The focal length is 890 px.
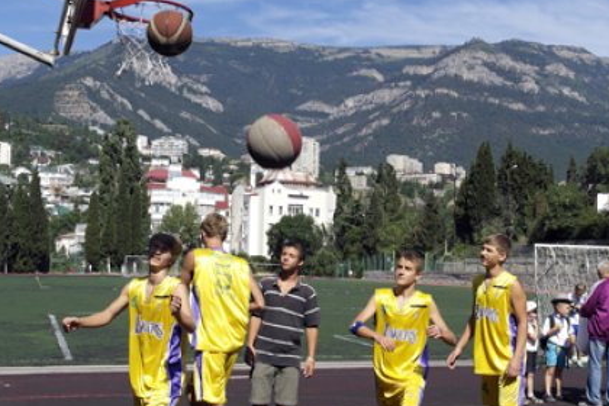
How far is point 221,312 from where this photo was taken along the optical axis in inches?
273

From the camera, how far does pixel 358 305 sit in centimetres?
4021

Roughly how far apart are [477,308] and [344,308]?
29.8 metres

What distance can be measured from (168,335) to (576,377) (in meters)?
10.9

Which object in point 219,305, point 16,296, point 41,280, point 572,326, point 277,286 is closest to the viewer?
point 219,305

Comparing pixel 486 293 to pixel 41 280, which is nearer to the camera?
pixel 486 293

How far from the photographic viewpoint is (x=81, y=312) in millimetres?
32626

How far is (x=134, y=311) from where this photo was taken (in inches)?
264

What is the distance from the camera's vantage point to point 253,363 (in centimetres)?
798

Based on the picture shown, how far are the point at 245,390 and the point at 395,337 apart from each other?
21.3ft

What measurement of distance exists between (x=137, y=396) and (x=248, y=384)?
24.5 feet

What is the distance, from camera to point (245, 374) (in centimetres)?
1548

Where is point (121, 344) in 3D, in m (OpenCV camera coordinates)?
(-4.17, 3.23, 20.58)

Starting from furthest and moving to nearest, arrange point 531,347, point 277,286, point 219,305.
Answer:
point 531,347, point 277,286, point 219,305

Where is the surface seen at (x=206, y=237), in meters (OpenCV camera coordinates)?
(-0.80, 0.28, 7.37)

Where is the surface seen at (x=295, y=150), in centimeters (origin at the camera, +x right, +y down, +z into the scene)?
(-9, -52, 884)

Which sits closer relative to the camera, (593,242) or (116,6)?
(116,6)

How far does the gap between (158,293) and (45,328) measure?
65.2ft

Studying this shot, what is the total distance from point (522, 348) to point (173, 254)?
9.72ft

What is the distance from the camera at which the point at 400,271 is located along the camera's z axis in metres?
7.28

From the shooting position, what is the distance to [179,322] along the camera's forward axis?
21.9ft

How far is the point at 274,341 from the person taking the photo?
319 inches

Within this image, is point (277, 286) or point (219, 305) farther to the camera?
point (277, 286)
